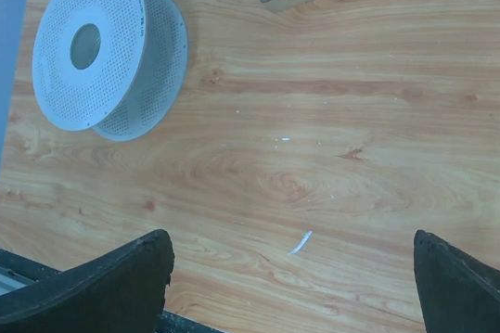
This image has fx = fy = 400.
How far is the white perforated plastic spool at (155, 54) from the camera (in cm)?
49.7
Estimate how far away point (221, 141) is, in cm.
44.1
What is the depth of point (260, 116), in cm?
42.1
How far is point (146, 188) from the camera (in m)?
0.487
